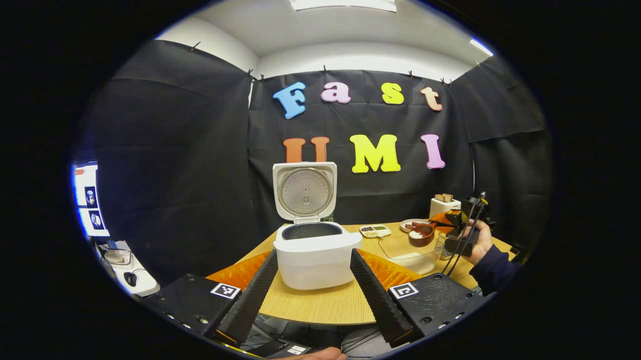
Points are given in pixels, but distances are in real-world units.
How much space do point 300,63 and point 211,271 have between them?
1.932m

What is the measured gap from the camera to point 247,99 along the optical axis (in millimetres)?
933

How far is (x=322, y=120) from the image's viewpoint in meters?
0.991

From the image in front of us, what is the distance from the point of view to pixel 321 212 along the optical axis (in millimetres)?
582

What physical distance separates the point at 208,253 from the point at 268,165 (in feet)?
2.419

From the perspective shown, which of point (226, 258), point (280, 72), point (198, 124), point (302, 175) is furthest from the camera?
point (280, 72)

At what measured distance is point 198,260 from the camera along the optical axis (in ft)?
1.825

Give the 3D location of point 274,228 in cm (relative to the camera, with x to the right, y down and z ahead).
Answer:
(-32.1, 36.9, 104.9)

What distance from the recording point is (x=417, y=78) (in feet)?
2.869

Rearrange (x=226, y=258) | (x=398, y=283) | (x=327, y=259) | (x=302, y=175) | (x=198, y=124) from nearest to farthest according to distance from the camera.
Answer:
(x=398, y=283) → (x=327, y=259) → (x=302, y=175) → (x=198, y=124) → (x=226, y=258)

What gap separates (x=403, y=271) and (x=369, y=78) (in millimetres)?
1312

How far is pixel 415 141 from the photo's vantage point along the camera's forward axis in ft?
3.019

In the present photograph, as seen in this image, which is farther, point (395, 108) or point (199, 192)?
point (395, 108)

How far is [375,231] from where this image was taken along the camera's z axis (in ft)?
2.391

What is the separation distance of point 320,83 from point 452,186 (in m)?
1.262

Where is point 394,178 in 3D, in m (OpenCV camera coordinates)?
(0.488, -0.028, 0.961)

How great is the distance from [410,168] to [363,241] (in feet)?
2.107

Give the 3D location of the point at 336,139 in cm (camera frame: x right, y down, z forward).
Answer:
(10.6, -31.4, 99.3)

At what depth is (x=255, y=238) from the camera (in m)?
0.986

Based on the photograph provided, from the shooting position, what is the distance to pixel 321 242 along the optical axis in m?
0.334

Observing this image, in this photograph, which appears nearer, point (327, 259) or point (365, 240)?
point (327, 259)

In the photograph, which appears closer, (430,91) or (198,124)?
(198,124)

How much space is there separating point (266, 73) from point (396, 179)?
5.008ft
